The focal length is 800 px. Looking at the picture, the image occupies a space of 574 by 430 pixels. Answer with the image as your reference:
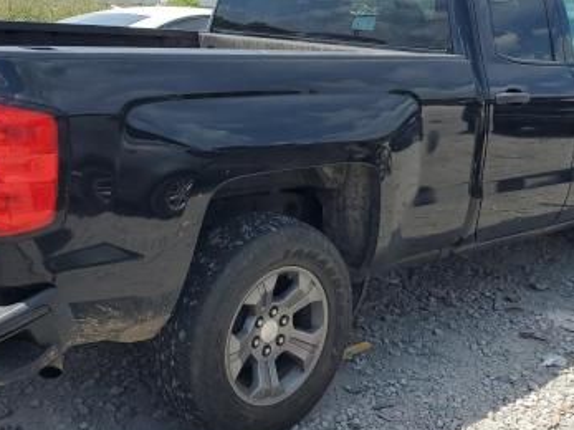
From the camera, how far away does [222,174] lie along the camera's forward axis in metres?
2.70

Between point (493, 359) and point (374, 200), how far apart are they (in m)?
1.20

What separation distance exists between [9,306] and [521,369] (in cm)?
251

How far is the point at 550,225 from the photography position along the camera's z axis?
4413mm

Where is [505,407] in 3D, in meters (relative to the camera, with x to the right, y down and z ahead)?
(0.95, 0.83, 3.53)

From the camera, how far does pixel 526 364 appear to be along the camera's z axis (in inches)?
155

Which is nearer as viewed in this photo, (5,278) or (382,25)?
(5,278)

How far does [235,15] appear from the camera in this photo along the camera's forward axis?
455 centimetres

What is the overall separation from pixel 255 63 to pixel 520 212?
6.28 ft

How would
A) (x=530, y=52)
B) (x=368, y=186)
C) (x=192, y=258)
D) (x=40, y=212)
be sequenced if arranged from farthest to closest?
(x=530, y=52), (x=368, y=186), (x=192, y=258), (x=40, y=212)

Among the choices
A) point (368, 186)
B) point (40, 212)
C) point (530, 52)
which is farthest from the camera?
point (530, 52)

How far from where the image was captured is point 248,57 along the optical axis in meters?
2.78

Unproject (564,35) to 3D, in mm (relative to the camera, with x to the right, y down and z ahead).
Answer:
(1483, -959, 4280)

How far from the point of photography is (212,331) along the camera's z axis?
281cm

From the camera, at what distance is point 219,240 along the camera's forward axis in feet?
9.48

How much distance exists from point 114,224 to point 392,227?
1.36 meters

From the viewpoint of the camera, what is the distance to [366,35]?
392 cm

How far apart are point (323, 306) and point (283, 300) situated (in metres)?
0.19

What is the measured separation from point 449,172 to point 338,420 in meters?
1.17

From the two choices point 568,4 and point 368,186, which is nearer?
point 368,186

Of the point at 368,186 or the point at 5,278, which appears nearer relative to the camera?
the point at 5,278

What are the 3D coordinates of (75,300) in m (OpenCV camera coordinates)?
(-0.65, 0.26, 2.47)

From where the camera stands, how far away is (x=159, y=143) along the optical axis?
2.51m
